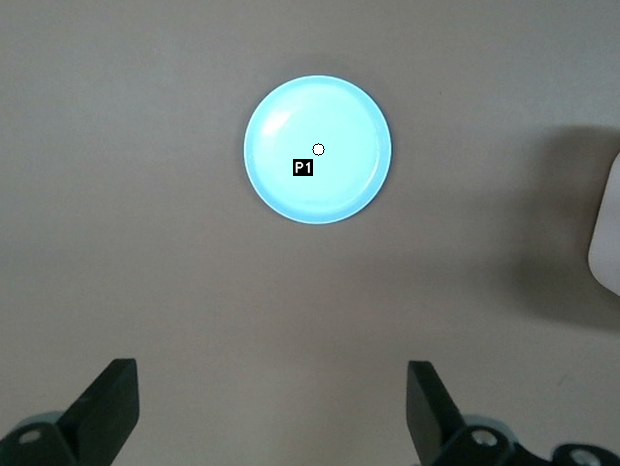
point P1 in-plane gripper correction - 1.3 inches right, 4.2 inches up
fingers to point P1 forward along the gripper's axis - 17.0 inches
